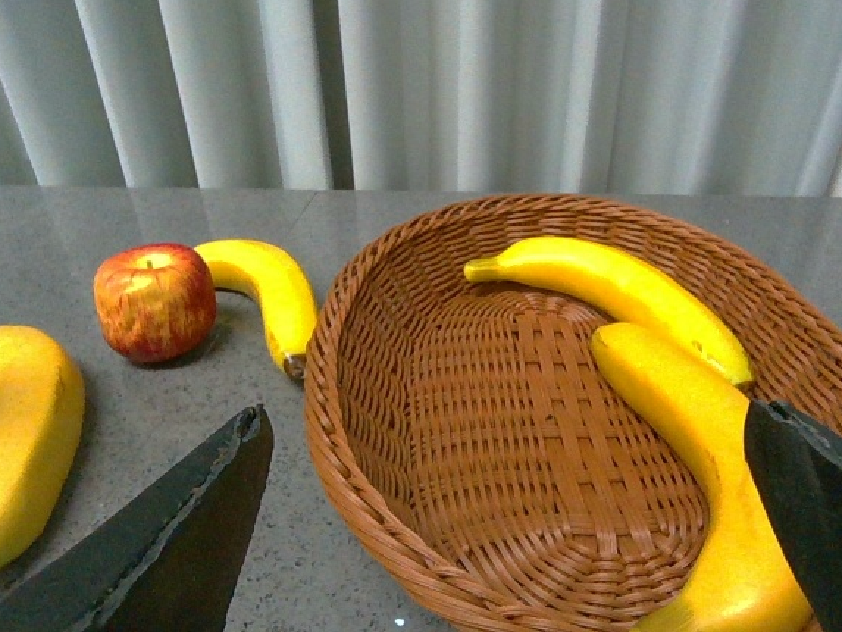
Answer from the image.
Input: If I drag the apple at <153, 290> straight toward the banana at <25, 444>, which way does it move in the image, left or right?
Output: left
Input: If I want to set a napkin beside the apple at <153, 290> on the side away from the banana at <25, 444>, which side of the apple at <153, 290> is that in the image, left or right?
Output: right
